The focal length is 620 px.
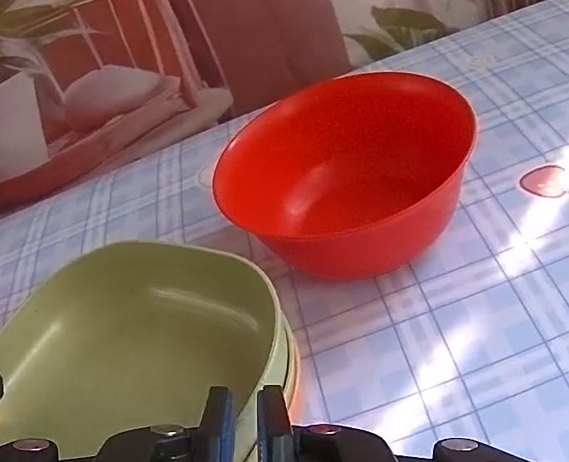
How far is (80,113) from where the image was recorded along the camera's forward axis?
0.517 meters

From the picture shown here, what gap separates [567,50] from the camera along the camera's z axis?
0.356 m

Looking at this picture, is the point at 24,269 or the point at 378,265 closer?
the point at 378,265

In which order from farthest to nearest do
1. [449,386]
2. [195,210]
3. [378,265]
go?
1. [195,210]
2. [378,265]
3. [449,386]

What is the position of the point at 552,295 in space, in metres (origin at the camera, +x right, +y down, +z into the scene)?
(0.108, 0.025, 0.232)

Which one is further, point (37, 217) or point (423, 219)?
point (37, 217)

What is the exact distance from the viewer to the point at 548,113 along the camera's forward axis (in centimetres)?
31.6

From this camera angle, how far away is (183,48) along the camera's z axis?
1.685 feet

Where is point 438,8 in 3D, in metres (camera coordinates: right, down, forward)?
(0.141, -0.201, 0.527)

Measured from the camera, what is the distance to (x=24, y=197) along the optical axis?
1.778 ft

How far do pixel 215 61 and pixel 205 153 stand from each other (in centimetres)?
15.6

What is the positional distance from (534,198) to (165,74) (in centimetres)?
35.2

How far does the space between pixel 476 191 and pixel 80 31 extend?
34.9 cm

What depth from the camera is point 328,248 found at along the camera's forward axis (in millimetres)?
231

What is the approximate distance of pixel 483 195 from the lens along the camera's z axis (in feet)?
0.942

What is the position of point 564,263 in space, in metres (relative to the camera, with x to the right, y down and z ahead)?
(0.118, 0.013, 0.242)

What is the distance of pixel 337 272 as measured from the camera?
255 mm

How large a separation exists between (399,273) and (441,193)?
0.053 metres

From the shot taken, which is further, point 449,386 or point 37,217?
point 37,217

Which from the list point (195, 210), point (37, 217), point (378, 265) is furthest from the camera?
point (37, 217)

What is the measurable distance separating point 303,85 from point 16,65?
255 mm

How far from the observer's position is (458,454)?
87 millimetres

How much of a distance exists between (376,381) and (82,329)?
0.397 feet
